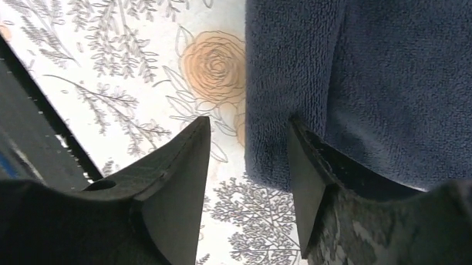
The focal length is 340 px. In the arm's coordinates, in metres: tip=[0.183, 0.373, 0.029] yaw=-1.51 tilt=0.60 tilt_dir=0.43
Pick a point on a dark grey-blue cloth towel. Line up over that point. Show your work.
Dark grey-blue cloth towel: at (411, 20)
Going straight down, the gripper lands at: (249, 121)
Gap right in the image ≈ 0.064 m
Gap up in the image ≈ 0.046 m
Image right, in the arm's axes = (cos(yaw), sin(yaw)) = (cos(-1.51), sin(-1.51)) = (0.061, -0.998)
Image up, in the arm's axes = (-sin(yaw), cos(yaw)) = (0.998, 0.061)
Move = gap right × image right + gap up × image up = 0.064 × (0.061, -0.998) + 0.046 × (0.998, 0.061) = (0.050, -0.061) m
Goal = tip + move = (0.183, 0.373) + (0.050, -0.061) = (0.233, 0.312) m
Distance to move = √(0.050² + (-0.061)²) = 0.079 m
Lined up already (within 0.02 m)? 0.079 ≥ 0.02, so no
